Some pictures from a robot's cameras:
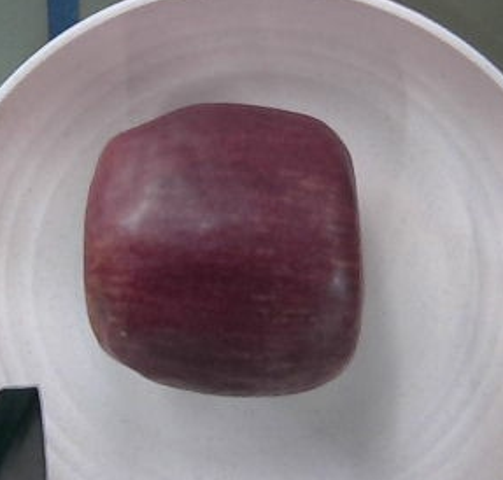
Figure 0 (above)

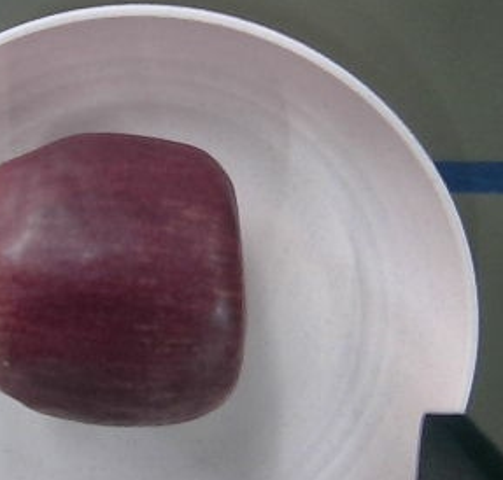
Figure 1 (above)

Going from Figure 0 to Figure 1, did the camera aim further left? No
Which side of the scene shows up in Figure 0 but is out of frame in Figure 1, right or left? Left
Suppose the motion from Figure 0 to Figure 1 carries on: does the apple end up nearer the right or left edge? Left
